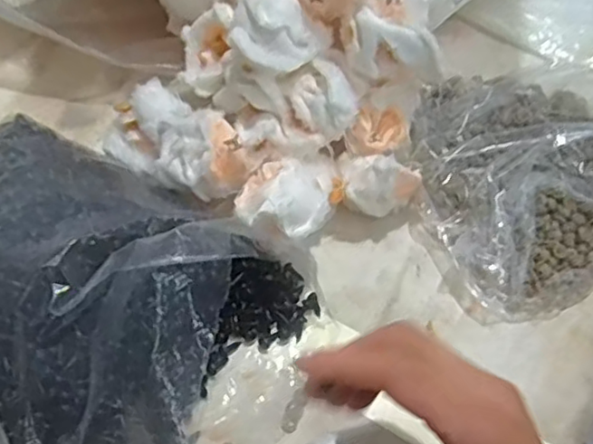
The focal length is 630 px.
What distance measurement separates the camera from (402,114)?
41.8cm

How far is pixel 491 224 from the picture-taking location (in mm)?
392

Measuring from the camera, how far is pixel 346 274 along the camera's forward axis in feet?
1.30

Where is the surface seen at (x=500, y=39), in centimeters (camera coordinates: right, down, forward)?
(15.7, -13.4, 50.6)

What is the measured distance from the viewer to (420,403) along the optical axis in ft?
0.80

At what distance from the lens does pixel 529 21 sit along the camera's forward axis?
507mm

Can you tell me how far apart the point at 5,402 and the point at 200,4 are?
27.5 cm

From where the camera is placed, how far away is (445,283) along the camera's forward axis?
0.39 meters

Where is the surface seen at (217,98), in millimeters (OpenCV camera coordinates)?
(-47, -73, 423)

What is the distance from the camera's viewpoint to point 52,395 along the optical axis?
0.32 m

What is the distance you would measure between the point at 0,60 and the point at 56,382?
25.8 centimetres

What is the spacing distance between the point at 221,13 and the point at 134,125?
87 mm

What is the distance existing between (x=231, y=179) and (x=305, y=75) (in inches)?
2.99

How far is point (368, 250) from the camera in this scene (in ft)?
1.33

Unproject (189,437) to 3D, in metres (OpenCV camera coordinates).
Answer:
(-0.059, 0.120, 0.338)

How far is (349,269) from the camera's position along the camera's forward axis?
0.40m
